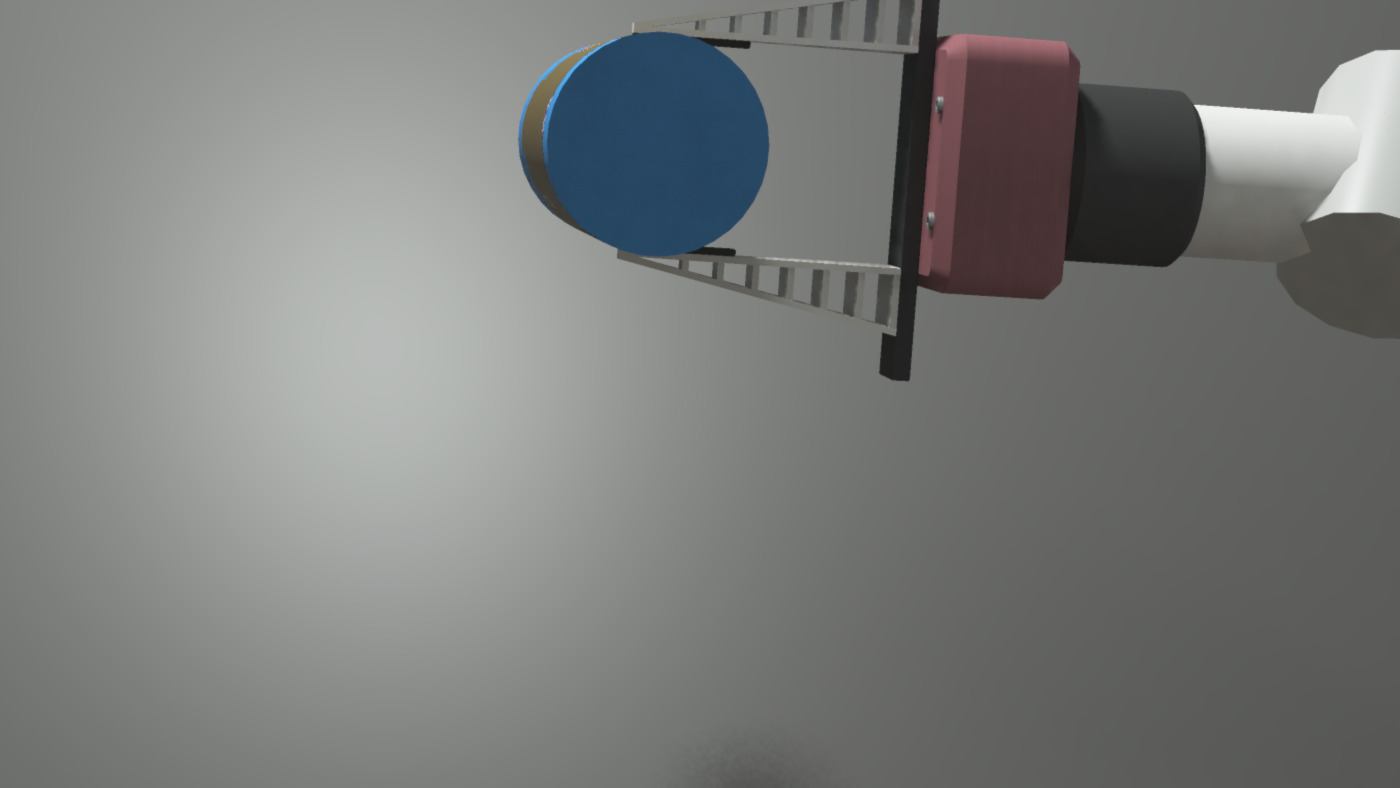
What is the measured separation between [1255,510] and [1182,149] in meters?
0.262

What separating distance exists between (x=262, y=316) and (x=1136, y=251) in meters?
0.393

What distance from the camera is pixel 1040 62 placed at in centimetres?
74.0

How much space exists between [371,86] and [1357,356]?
422 mm

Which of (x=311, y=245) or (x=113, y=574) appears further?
(x=311, y=245)

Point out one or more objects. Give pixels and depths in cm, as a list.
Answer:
- bottle (646,142): 67.3 cm

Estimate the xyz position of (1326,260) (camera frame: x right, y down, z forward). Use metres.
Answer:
(0.191, -0.041, 0.773)

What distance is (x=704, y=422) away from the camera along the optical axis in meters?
0.989

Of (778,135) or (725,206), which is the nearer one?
(725,206)

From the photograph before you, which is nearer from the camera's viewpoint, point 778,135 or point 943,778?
point 943,778

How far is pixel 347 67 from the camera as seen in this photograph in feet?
3.539

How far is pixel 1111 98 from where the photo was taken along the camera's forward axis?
75.8cm

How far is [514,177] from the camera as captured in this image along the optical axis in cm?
105.0

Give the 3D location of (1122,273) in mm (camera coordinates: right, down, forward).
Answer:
(172, -49, 1032)

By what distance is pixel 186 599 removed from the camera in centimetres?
94.1

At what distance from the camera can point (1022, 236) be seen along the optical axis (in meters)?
0.744

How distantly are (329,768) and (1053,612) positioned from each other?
273 mm

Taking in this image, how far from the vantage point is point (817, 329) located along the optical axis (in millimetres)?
1014
